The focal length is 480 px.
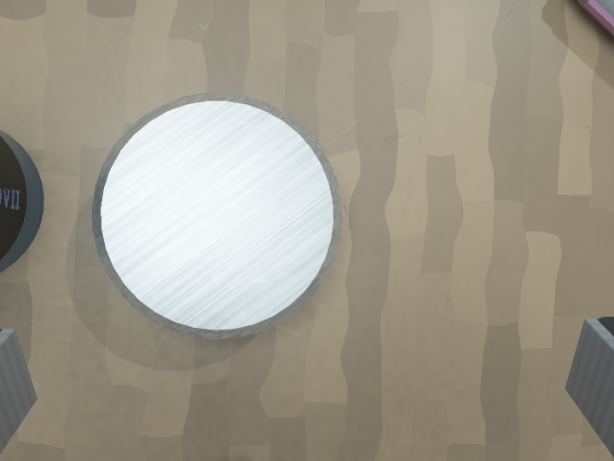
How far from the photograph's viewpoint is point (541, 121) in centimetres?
21.4

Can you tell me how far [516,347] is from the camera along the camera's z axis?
0.693 ft

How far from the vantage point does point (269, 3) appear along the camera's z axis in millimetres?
198

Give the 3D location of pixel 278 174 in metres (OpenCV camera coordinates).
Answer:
(-0.010, -0.019, 0.163)

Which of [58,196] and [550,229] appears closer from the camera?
[58,196]

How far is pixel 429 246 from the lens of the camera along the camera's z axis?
206mm

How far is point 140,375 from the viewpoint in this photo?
190 mm

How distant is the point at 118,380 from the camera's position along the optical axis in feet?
0.62

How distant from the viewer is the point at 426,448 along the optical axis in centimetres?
20.5

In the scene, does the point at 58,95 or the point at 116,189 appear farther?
the point at 58,95

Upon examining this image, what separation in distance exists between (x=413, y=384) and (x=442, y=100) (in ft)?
0.41

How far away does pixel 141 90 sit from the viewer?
0.627 ft

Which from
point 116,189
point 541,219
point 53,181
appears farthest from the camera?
point 541,219

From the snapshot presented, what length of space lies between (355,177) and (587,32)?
0.13 m

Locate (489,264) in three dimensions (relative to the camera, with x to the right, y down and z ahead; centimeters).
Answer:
(8.1, 1.5, 21.0)

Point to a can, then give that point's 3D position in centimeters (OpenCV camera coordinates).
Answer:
(217, 215), at (-3.0, -0.5, 16.0)

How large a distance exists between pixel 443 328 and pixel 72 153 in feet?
0.56

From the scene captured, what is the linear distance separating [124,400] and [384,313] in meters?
0.11
